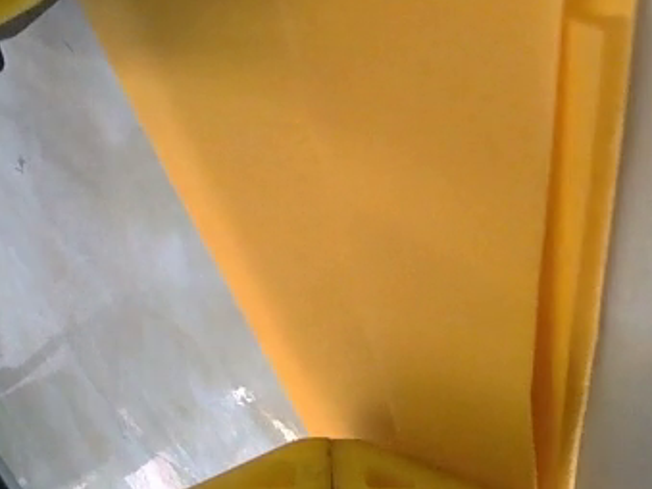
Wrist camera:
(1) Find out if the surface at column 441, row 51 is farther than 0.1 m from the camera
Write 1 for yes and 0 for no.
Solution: 0
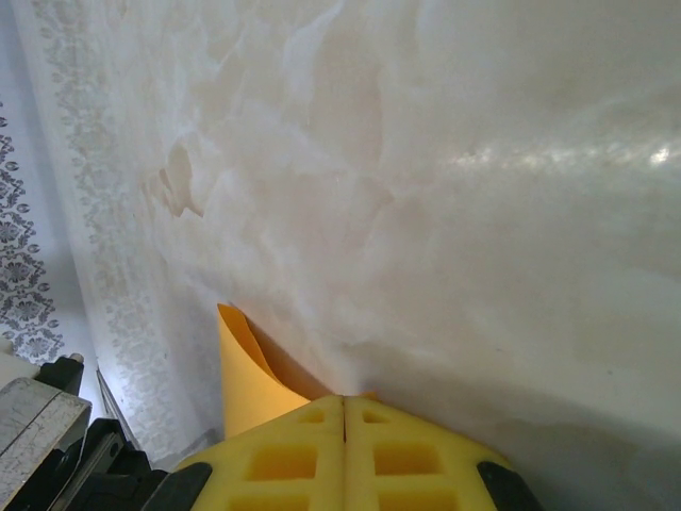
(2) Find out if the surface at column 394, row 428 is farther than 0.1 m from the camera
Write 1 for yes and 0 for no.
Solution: 0
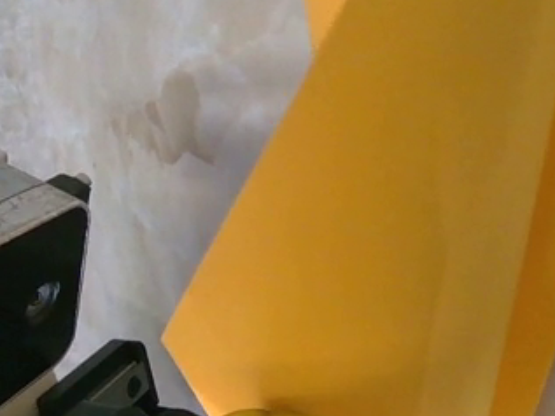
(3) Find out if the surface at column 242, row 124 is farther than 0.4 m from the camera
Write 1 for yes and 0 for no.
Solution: 0
